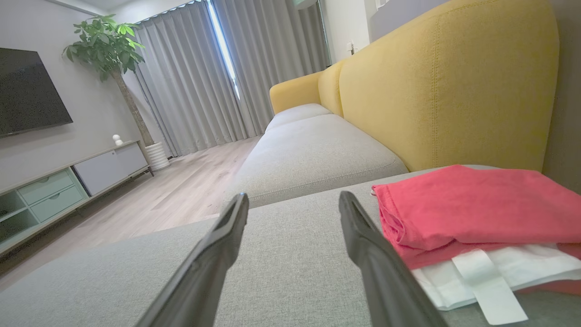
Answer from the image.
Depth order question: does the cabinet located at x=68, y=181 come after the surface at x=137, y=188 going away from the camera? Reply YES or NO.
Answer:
NO
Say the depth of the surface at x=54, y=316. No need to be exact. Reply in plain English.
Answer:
The surface at x=54, y=316 appears at a camera distance of 1 foot.
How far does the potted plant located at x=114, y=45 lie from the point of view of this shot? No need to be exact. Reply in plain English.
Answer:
The potted plant located at x=114, y=45 has a depth from the camera of 8 feet.
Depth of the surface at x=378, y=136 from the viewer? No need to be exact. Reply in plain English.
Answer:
The z-distance from the camera to the surface at x=378, y=136 is 3 feet.
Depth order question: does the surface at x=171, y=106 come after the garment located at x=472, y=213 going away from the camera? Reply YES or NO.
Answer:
YES
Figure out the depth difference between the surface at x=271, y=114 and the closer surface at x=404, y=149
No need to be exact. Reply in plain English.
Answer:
The surface at x=271, y=114 sits deeper in the scene than the surface at x=404, y=149, by 10 feet.
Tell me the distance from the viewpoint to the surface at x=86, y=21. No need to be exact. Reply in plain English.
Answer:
The surface at x=86, y=21 lies at roughly 8 feet from the camera.
